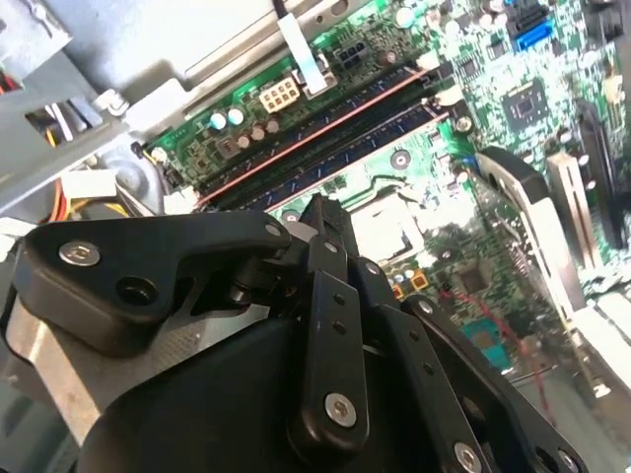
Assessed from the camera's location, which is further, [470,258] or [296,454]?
[470,258]

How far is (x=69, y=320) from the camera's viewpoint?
64 millimetres

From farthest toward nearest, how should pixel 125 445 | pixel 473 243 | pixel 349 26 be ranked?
pixel 473 243 → pixel 349 26 → pixel 125 445

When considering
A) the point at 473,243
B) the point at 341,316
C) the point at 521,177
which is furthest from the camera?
the point at 473,243

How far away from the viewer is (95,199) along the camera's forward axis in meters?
0.228

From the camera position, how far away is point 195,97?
0.713 feet

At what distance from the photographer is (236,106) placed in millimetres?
208

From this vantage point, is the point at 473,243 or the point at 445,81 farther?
the point at 473,243

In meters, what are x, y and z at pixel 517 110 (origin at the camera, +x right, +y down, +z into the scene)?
(0.112, -0.069, 0.213)

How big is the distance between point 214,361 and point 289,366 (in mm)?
15

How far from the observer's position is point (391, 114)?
208 millimetres

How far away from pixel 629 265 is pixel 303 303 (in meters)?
0.281

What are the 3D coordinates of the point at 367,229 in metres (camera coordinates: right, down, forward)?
(0.033, -0.004, 0.245)

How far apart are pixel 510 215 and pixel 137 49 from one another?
21.3cm

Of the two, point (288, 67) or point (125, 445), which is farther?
point (288, 67)

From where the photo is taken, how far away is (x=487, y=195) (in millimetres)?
204

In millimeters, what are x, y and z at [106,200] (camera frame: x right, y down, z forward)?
(-125, -21, 234)

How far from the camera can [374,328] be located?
9.9cm

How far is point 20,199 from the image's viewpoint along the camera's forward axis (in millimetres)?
135

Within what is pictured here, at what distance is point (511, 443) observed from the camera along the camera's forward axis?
0.262 ft

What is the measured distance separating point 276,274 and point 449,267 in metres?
0.186

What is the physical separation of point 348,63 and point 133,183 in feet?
0.500

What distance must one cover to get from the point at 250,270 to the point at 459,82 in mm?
165
